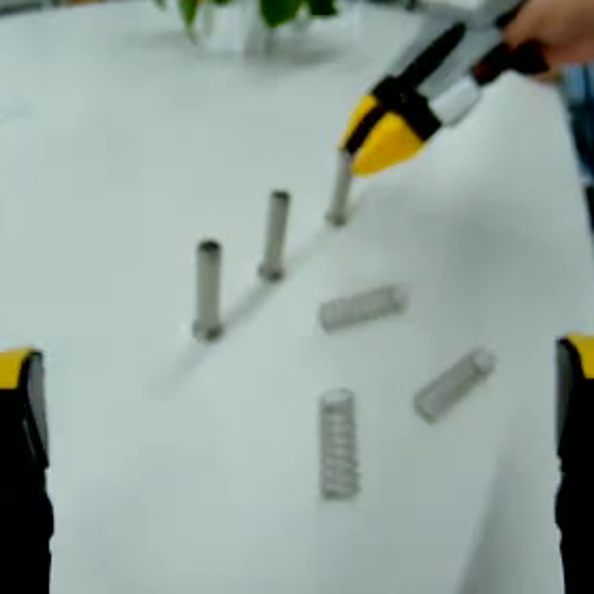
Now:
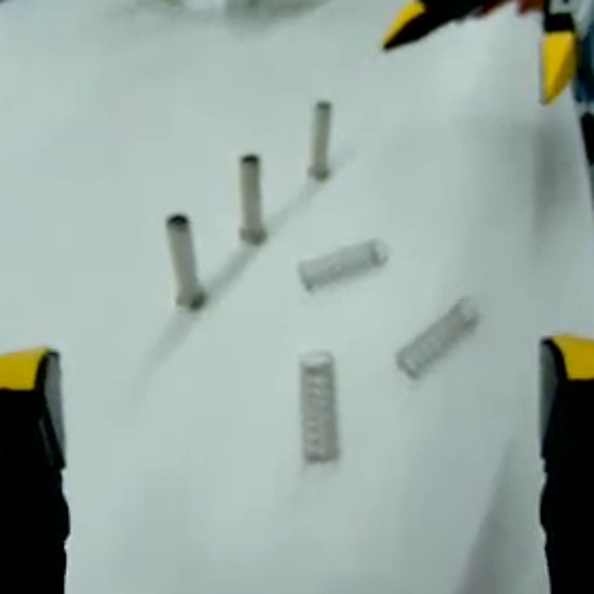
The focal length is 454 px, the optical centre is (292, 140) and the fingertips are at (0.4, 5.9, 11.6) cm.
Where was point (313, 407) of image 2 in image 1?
[331, 444]
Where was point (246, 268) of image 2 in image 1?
[264, 304]
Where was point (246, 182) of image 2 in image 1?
[274, 218]
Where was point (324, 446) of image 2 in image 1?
[342, 484]
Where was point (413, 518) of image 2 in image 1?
[429, 555]
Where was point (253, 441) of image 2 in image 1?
[270, 474]
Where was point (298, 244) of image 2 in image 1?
[317, 285]
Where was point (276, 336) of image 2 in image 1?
[294, 372]
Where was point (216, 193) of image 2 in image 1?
[235, 228]
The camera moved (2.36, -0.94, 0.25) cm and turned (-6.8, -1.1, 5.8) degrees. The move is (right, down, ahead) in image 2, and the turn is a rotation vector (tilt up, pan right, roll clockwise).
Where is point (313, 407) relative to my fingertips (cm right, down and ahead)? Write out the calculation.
Same point in image 1: (331, 444)
Lens distortion: too large to triangulate
Depth ~ 17.8 cm
Right of the camera ~ 0.9 cm
Down from the camera ~ 11.9 cm
Offset = (right, down, depth) - fingertips = (0.9, 11.9, 17.8) - (0.4, 5.9, 11.6) = (0.5, 6.0, 6.2) cm
Between the fingers? no
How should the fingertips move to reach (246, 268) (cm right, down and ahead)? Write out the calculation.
Same point in image 1: (264, 304)
Lens distortion: small
Corrected for the turn = (264, 304) rotated by (6.8, 1.1, -5.8) degrees = (287, 247)
Disparity in x = 287 - 246 = 41 px
Pixels from centre = 287 - 292 = -5 px
Depth = (focal length * move right - pixels from centre * move ahead) / disparity = (454 * 2.36 - (-5) * 0.25) / 41 = (1071.44 - (-1.25)) / 41 = 1072.69 / 41 = 26.2 cm
Right of the camera ~ -2.7 cm
Down from the camera ~ 7.6 cm
Offset = (right, down, depth) - fingertips = (-2.7, 7.6, 26.2) - (0.4, 5.9, 11.6) = (-3.1, 1.7, 14.6) cm
Between the fingers? no
